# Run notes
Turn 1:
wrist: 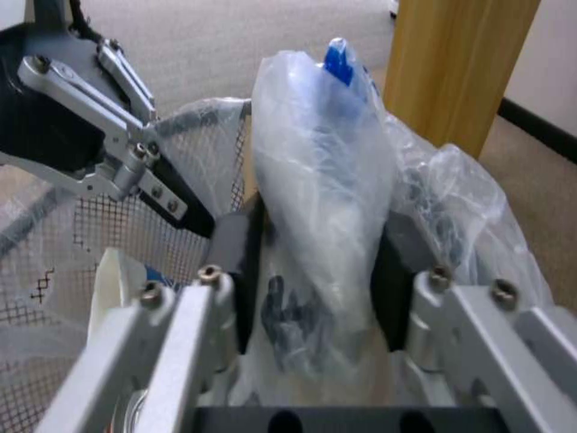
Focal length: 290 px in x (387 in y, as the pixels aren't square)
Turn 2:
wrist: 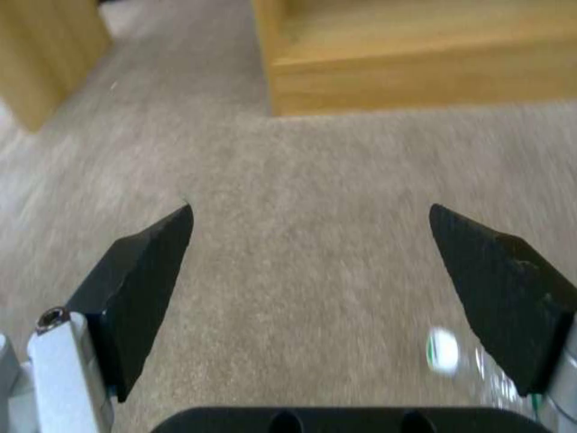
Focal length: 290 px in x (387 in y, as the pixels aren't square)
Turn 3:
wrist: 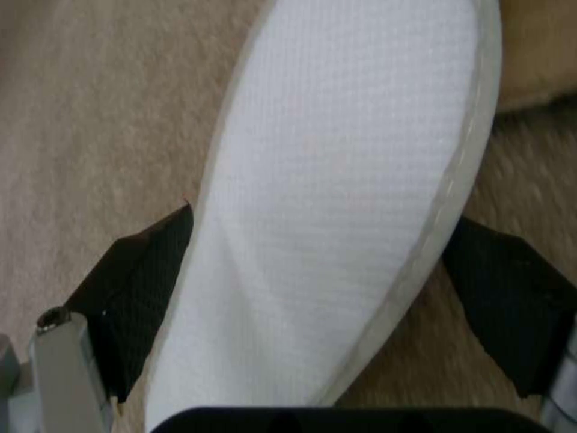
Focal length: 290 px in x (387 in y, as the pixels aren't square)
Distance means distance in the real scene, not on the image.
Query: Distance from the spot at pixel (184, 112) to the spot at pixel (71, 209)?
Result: 206 mm
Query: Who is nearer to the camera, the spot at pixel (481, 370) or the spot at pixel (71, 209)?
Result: the spot at pixel (481, 370)
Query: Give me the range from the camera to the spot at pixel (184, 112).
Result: 275 mm
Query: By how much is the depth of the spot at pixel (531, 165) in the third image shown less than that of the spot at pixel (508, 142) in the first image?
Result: 757 mm
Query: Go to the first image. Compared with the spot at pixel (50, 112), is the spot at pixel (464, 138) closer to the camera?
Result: no
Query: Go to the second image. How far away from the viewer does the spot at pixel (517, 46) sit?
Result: 476 mm
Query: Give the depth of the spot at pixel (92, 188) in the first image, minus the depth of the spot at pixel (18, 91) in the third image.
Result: -400 mm
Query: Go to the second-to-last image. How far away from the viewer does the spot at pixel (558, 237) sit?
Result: 372 mm
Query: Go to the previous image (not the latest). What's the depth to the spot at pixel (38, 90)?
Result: 794 mm
